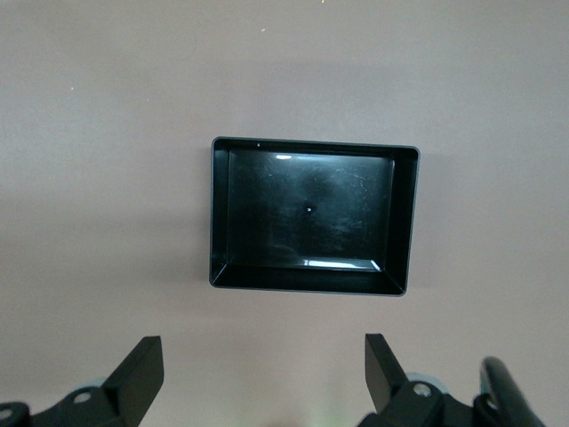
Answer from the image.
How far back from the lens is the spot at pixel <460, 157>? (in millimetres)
621 millimetres.
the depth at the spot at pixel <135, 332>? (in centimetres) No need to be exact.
68 centimetres.
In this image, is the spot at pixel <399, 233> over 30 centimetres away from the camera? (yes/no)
Yes.
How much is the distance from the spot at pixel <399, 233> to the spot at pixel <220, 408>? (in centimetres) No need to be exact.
Somewhere around 51 centimetres.
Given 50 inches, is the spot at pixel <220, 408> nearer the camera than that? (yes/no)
Yes.
